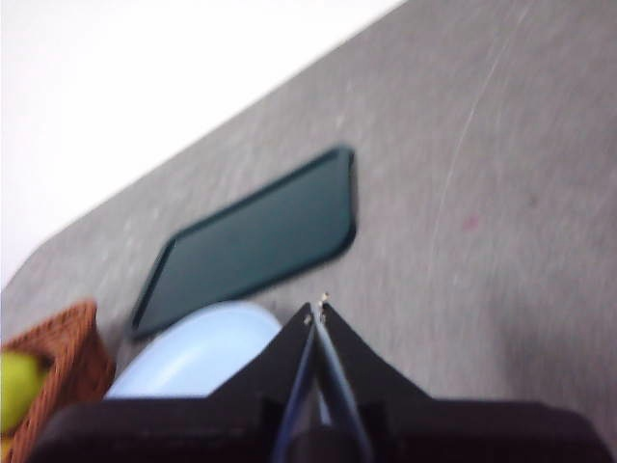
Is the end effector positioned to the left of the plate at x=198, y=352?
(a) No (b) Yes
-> a
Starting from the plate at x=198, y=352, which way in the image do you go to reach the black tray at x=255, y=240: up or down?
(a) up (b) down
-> a
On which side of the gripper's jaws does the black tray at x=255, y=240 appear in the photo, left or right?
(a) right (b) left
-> b
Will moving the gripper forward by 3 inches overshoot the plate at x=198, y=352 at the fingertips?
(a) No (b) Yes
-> a
